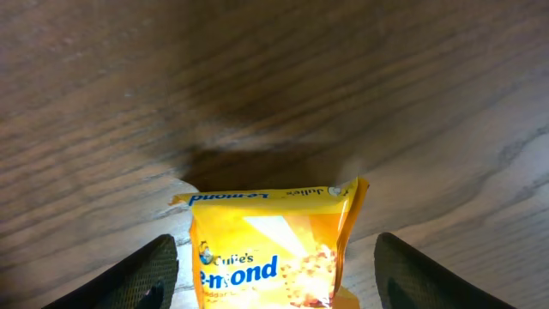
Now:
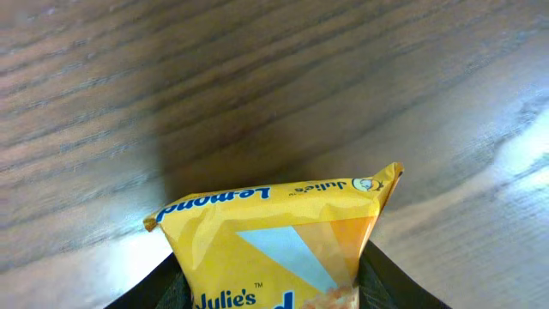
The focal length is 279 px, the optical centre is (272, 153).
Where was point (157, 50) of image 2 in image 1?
[213, 109]
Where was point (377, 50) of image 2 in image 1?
[377, 106]
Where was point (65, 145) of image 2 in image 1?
[146, 176]
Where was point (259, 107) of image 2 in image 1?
[286, 150]
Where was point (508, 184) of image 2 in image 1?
[494, 212]
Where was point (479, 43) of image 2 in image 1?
[463, 99]
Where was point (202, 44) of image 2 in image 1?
[245, 105]
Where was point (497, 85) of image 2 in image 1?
[479, 132]
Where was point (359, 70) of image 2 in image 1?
[364, 122]
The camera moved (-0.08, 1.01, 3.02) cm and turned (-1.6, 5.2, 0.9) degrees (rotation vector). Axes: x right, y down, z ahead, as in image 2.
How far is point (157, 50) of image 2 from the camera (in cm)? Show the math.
Same point in image 1: (213, 109)
Lens distortion: small
With the camera's turn undone = (213, 109) rotated by (1.6, -5.2, -0.9) degrees = (185, 101)
Shift in y = 101 − 50 = 51 px
Pixels from centre = 101 − 153 = -52 px
Depth = (focal length × move down − pixels from centre × move ahead) ÷ shift = (279 × 1.01 − (-52) × 3.02) ÷ 51 = (281.79 − (-157.04)) ÷ 51 = 438.83 ÷ 51 = 8.6 cm
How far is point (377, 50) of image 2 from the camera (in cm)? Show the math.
Same point in image 1: (377, 106)
Lens distortion: small
With the camera's turn undone = (377, 106) rotated by (1.6, -5.2, -0.9) degrees = (349, 98)
Shift in y = 98 − 50 = 48 px
Pixels from centre = 98 − 153 = -55 px
Depth = (focal length × move down − pixels from centre × move ahead) ÷ shift = (279 × 1.01 − (-55) × 3.02) ÷ 48 = (281.79 − (-166.1)) ÷ 48 = 447.89 ÷ 48 = 9.3 cm
